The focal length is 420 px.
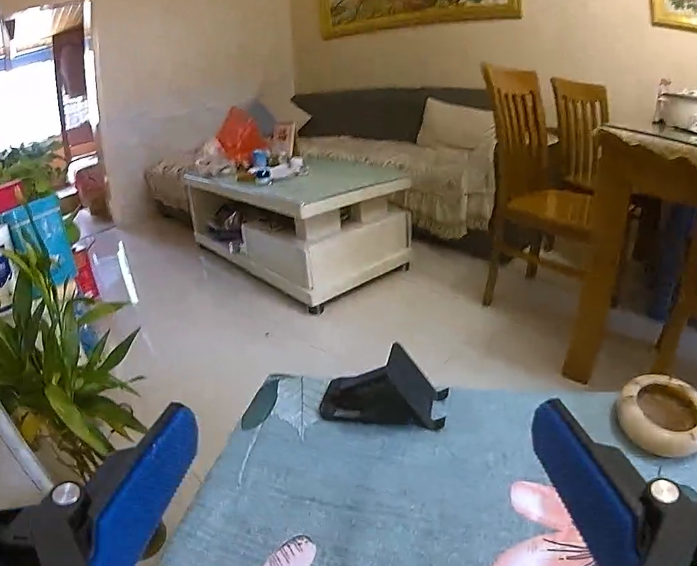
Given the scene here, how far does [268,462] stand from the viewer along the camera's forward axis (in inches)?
16.62

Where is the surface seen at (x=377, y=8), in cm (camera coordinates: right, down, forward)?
(20.3, -215.3, 273.9)

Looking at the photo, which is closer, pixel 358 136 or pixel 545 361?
pixel 545 361

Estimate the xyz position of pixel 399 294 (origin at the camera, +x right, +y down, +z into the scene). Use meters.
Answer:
(0.209, 0.046, 1.712)

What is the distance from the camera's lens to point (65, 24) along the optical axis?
2450 mm

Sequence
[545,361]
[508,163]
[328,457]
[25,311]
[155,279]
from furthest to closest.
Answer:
1. [155,279]
2. [508,163]
3. [545,361]
4. [25,311]
5. [328,457]

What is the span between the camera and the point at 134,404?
1198 millimetres

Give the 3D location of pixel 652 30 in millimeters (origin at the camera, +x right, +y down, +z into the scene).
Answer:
(1658, -1414, 1505)

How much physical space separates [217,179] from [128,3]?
6.903 feet

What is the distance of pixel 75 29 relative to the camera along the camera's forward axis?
273.8 cm

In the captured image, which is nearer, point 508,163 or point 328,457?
point 328,457

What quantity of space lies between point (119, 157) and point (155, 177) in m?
0.43

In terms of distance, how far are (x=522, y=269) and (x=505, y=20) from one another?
165.6cm

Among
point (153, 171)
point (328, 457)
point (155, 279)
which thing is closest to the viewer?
point (328, 457)

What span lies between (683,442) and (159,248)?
2.68m

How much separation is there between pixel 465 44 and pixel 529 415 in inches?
106.09

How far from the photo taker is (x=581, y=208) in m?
1.31

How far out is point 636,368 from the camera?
1131 mm

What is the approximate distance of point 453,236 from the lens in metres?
1.93

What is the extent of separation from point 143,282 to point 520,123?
6.374 feet

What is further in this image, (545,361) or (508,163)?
(508,163)

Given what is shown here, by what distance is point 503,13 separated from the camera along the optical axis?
211.6cm

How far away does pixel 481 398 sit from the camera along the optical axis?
1.585 feet
